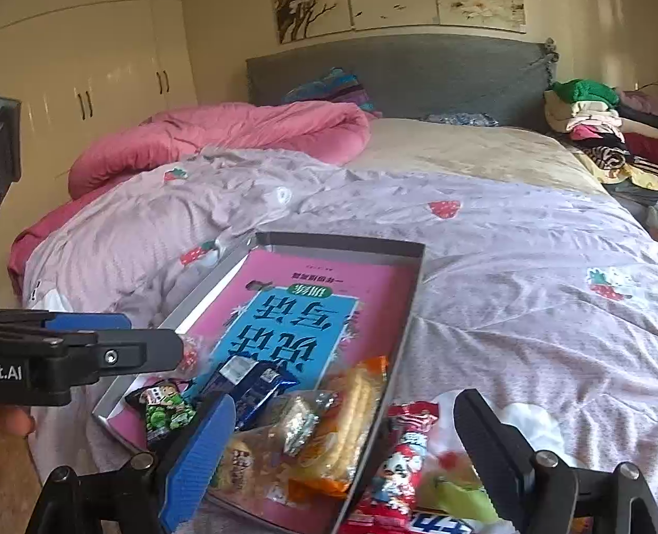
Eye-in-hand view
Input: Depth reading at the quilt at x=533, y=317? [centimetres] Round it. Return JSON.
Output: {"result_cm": 26}
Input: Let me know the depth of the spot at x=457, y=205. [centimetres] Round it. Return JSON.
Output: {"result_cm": 51}
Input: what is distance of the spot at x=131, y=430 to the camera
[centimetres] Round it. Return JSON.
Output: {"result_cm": 21}
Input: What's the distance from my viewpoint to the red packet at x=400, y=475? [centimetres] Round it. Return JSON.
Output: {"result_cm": 15}
